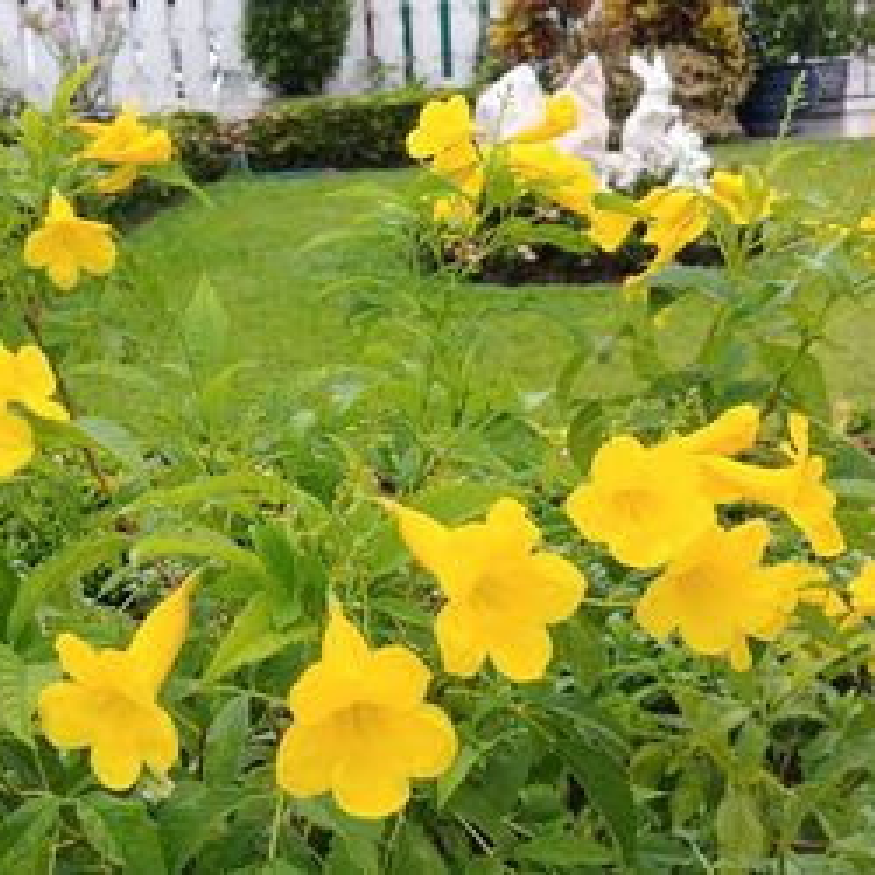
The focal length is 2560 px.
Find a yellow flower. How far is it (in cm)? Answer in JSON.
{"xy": [120, 698], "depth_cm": 70.7}
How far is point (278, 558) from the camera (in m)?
0.717
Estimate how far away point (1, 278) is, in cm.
102.4
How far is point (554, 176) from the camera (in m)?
0.966
